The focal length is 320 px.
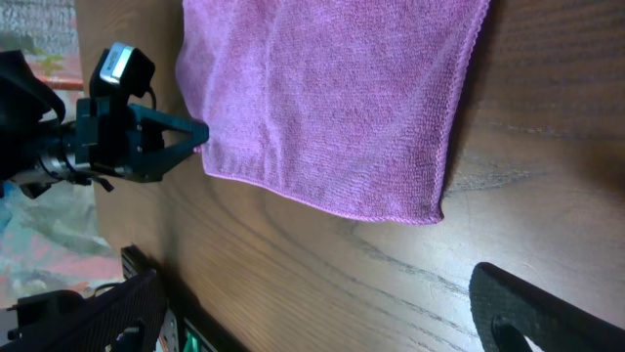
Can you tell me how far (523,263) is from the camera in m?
0.131

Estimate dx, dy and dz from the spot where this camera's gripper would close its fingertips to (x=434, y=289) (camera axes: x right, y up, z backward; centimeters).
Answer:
(6.4, -2.4, -6.7)

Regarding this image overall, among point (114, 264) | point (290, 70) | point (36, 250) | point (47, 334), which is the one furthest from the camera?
point (114, 264)

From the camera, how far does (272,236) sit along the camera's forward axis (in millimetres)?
262

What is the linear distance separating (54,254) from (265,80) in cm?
120.1

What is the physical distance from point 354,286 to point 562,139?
13.6cm

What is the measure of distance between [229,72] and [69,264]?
117.3cm

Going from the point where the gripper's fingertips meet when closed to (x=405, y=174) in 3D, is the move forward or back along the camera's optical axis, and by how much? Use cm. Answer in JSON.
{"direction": "forward", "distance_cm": 7.0}

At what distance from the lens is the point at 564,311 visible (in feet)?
0.213

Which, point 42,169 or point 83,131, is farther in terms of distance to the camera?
point 42,169

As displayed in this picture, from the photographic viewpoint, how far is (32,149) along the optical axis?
288 millimetres

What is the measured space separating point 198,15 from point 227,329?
1.075ft

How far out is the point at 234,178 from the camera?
281 millimetres

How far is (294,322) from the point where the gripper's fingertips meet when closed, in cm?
17.9

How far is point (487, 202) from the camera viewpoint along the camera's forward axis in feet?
0.454

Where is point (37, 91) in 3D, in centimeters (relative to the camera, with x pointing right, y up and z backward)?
(-25.5, 7.8, -29.4)

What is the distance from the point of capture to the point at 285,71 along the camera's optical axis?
0.740 ft

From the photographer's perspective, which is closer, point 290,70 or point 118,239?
point 290,70

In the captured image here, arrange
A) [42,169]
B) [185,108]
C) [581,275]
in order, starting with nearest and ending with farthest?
[581,275]
[42,169]
[185,108]

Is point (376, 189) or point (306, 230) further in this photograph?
point (306, 230)

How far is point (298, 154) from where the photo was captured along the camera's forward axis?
0.225m

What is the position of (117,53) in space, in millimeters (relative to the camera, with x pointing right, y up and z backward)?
(-188, 119, -307)

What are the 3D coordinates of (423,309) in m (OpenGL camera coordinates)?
(0.060, -0.071, -0.167)

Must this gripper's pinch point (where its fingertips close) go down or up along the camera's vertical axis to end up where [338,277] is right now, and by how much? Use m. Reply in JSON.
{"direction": "down", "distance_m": 0.033}

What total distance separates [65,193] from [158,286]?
121.9cm

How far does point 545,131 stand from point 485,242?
2.06 inches

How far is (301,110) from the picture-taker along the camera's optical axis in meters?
0.218
